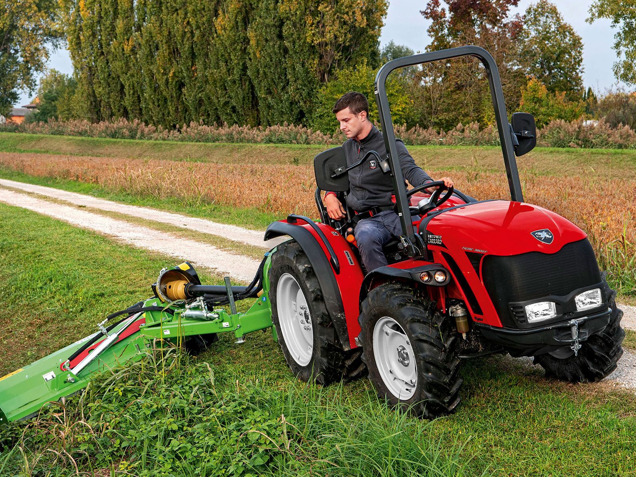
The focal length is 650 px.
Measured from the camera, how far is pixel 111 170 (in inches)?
756

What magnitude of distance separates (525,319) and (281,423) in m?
1.54

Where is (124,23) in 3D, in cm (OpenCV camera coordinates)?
(-1161, -1292, 3897)

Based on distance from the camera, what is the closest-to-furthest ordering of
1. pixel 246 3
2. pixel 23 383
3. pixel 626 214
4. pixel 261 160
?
1. pixel 23 383
2. pixel 626 214
3. pixel 261 160
4. pixel 246 3

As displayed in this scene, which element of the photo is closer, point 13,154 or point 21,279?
point 21,279

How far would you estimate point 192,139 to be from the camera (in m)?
34.0

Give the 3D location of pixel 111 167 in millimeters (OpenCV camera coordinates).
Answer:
(-6331, -2176, 19835)

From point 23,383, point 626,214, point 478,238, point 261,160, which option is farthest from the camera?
point 261,160

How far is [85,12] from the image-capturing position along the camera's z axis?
4071cm

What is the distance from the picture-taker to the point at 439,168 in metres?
19.3

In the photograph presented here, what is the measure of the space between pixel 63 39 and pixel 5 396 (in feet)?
187

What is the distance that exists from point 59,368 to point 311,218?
25.3 ft

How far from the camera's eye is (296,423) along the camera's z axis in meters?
3.98

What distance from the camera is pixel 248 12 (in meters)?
33.5

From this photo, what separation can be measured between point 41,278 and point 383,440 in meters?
6.60

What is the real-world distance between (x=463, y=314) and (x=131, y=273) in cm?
587

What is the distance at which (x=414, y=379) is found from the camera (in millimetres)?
4056

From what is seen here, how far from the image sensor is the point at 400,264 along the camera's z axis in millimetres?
4141

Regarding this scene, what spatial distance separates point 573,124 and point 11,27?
4837 cm

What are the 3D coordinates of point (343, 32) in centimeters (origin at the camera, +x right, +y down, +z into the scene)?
(115, -946, 2997)

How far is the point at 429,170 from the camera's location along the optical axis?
1726 centimetres

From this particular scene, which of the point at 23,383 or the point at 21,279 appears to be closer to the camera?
the point at 23,383

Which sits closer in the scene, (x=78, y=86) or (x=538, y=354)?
(x=538, y=354)
